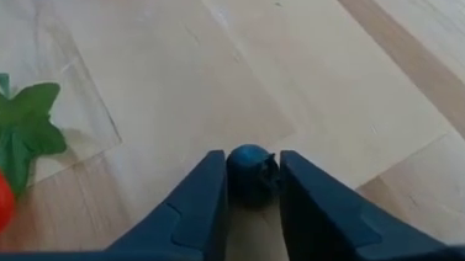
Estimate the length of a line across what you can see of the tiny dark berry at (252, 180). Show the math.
Actual size ~ 1.7 cm
Edge pixels: (252, 144), (252, 208)
Apparent size = 208 - 144 = 64 px
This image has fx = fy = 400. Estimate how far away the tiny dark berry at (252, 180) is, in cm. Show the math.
Depth = focal length * actual size / apparent size = 400 * 1.7 / 64 = 10.6 cm
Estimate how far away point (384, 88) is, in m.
0.127
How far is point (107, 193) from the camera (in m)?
0.107
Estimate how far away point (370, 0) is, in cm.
14.5
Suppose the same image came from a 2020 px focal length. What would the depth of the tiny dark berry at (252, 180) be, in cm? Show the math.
Depth = focal length * actual size / apparent size = 2020 * 1.7 / 64 = 53.7 cm
